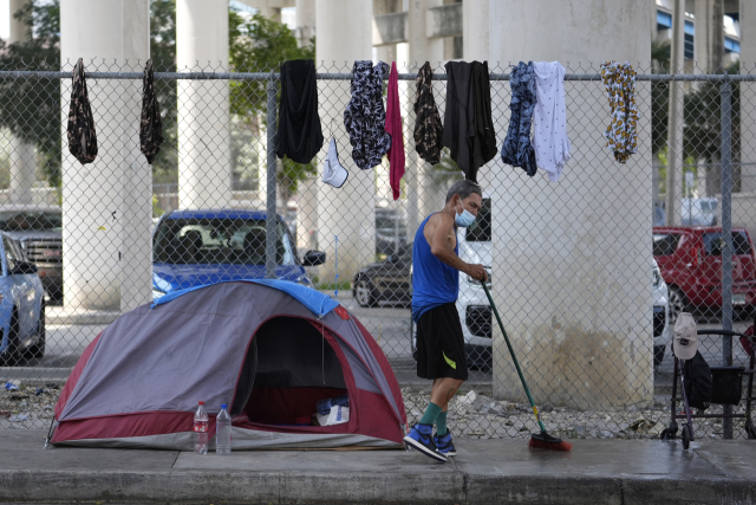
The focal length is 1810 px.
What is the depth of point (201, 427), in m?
11.836
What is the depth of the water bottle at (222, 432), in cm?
1193.0
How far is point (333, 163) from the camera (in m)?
13.312
